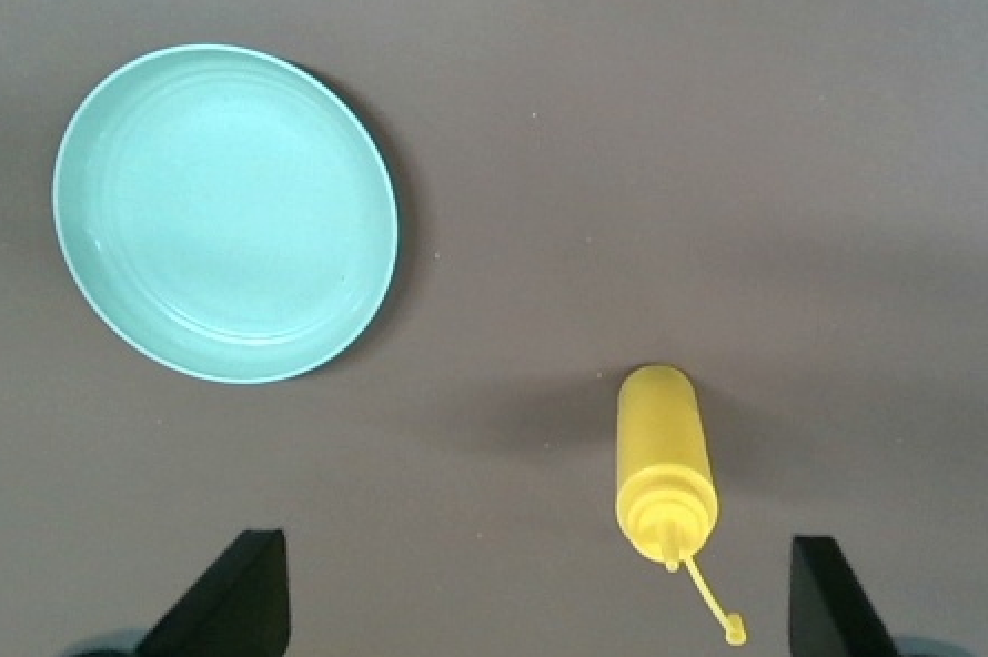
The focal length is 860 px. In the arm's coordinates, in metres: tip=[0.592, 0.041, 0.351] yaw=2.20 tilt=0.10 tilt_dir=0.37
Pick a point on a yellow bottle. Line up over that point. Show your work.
Yellow bottle: at (660, 460)
Spot straight below the gripper: (593, 216)
Error right in the image ≈ 0.033 m
Error up in the image ≈ -0.094 m
Image right, in the arm's axes = (cos(yaw), sin(yaw)) = (cos(2.20), sin(2.20)) = (-0.589, 0.808)
Image up, in the arm's axes = (-sin(yaw), cos(yaw)) = (-0.808, -0.589)
Move = error right * image right + error up * image up = 0.033 * (-0.589, 0.808) + (-0.094) * (-0.808, -0.589) = (0.057, 0.082) m
New position = tip + move = (0.592, 0.041) + (0.057, 0.082) = (0.649, 0.123) m
Length of the move = sqrt(0.057^2 + 0.082^2) = 0.100 m
Lined up before the move (within 0.02 m)? 0.100 >= 0.02, so no
